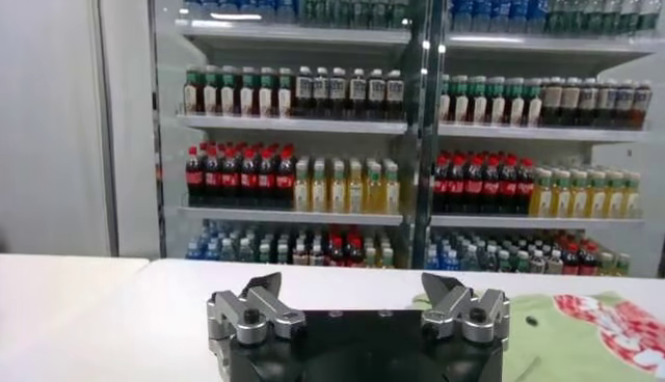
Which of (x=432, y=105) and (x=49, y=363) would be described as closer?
(x=49, y=363)

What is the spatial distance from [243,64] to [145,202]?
1017 mm

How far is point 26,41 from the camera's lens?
5.842 ft

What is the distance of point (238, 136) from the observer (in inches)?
62.77

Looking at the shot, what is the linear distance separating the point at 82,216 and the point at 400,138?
1876 millimetres

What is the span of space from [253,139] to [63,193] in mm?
1261

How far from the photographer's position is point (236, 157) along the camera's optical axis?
52.27 inches

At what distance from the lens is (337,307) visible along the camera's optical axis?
52.3cm

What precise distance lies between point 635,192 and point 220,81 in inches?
66.93

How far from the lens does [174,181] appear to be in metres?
1.326

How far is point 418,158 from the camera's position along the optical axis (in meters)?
1.219

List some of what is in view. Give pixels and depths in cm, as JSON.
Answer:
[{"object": "shirt", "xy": [582, 337], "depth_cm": 45.6}]

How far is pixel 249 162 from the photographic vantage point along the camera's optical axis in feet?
4.335

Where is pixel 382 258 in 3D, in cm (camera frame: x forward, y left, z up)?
(137.8, -19.6, -26.8)

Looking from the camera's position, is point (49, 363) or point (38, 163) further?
point (38, 163)

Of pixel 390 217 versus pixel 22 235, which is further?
pixel 22 235

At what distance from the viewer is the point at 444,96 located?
131.3 cm

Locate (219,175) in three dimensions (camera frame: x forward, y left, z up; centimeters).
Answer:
(132.0, 44.4, 6.4)
